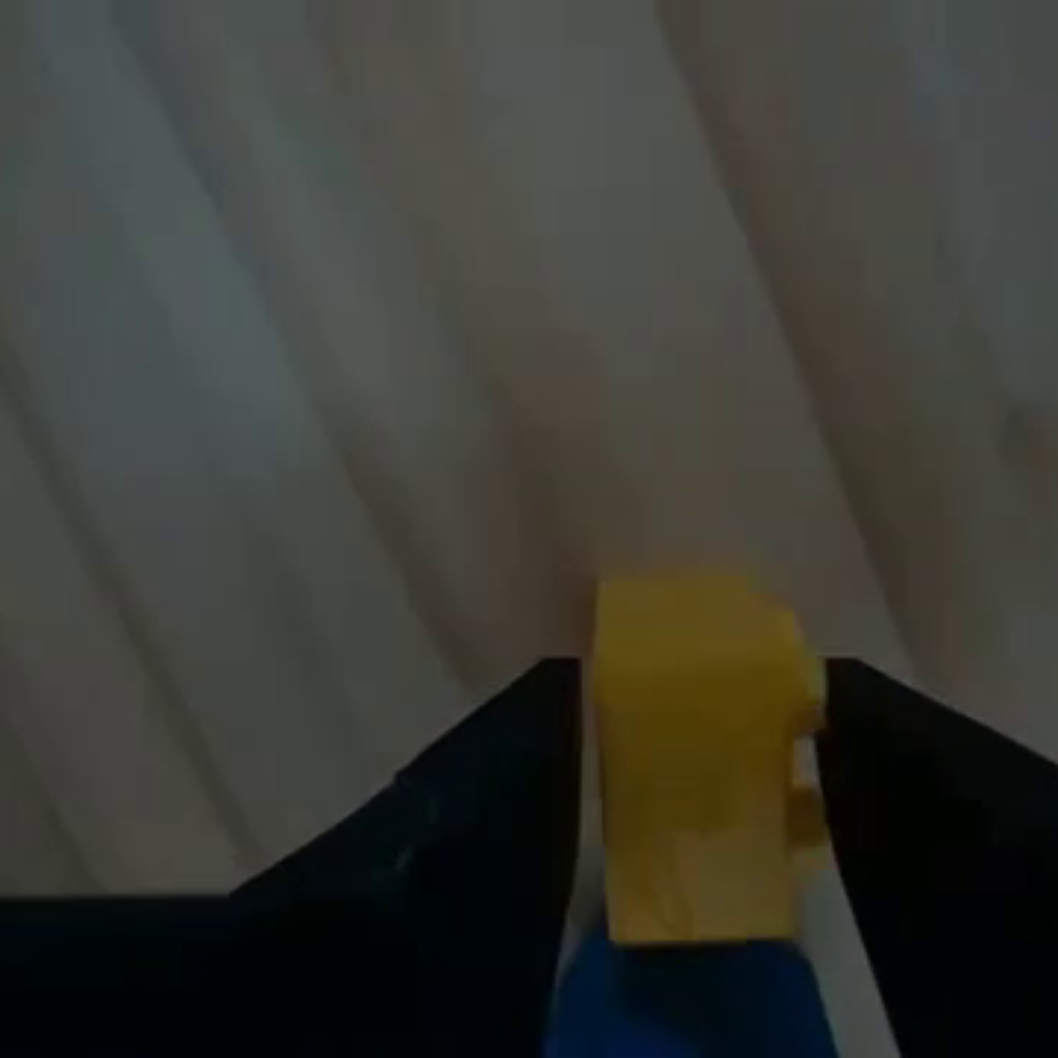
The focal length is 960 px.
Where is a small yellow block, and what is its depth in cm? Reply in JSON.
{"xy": [706, 671], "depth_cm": 9.5}
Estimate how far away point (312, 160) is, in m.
0.114
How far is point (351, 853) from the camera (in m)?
0.063
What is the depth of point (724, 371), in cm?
11.8
